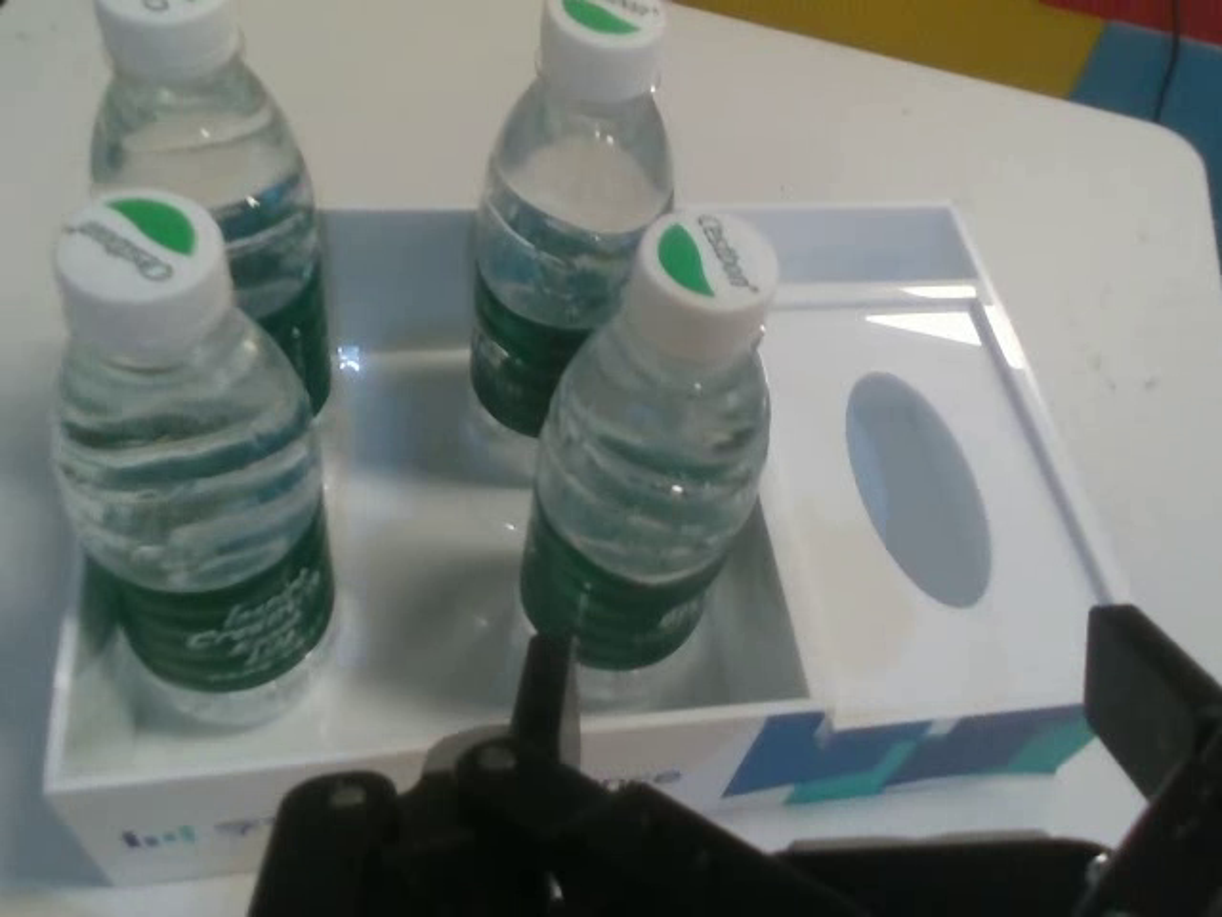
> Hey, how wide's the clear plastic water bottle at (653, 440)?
2.3 inches.
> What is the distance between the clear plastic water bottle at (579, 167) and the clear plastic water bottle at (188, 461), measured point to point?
5.2 inches.
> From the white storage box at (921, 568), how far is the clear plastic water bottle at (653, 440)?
4.8 inches.
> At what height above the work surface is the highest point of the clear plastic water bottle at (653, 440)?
7.4 inches.
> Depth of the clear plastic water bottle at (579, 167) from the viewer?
12.5 inches.
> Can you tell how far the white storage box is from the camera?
14.0 inches.
